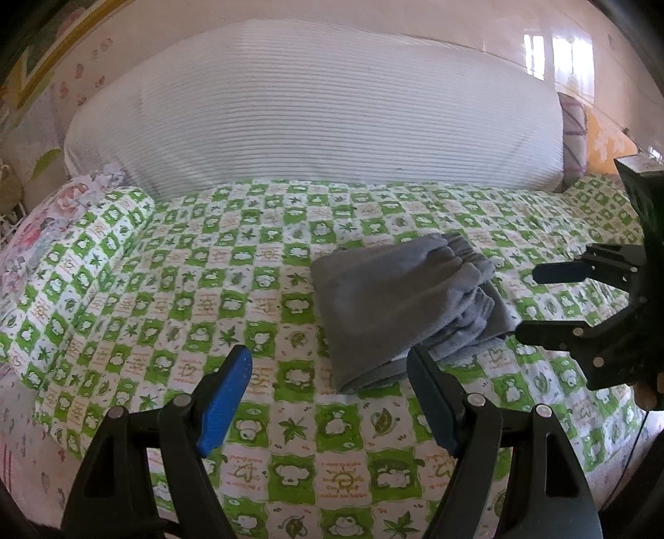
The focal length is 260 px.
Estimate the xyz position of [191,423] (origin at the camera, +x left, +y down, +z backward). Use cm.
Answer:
(4.4, 4.7, -6.3)

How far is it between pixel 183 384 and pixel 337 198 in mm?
372

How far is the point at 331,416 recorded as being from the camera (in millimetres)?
187

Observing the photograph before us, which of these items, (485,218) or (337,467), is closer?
(337,467)

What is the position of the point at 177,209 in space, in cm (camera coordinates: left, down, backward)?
(31.9, -14.4, -45.2)

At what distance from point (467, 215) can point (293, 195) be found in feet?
1.00

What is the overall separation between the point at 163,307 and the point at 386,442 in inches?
11.99

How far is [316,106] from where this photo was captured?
1.281 feet

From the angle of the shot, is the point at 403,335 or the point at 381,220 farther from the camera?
the point at 381,220

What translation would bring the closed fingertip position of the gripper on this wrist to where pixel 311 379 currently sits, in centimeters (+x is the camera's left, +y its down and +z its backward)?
(1.7, 5.7, -8.7)

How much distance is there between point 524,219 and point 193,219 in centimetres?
61.3

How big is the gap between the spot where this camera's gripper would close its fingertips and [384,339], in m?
0.09

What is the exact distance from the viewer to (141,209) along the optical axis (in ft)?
1.35

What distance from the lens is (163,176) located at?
45.3 centimetres

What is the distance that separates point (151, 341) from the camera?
0.807ft

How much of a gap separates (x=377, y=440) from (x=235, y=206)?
0.43 metres

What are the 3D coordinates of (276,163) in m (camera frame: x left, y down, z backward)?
(0.106, -0.229, -0.462)

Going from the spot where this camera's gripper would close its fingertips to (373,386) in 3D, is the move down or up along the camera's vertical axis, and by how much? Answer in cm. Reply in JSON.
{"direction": "down", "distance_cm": 5.7}

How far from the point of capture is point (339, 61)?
333 millimetres

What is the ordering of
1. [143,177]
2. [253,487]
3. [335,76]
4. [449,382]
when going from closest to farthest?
[449,382], [253,487], [335,76], [143,177]

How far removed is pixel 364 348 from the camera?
203mm

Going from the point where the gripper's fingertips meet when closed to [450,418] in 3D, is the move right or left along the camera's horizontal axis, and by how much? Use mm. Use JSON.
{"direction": "right", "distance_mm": 39}

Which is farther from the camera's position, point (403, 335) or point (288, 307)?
point (288, 307)

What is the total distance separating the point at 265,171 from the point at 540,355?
536 millimetres

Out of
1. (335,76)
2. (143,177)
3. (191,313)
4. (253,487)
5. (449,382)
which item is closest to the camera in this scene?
(449,382)

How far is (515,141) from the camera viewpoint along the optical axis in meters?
0.42

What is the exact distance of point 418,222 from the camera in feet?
1.17
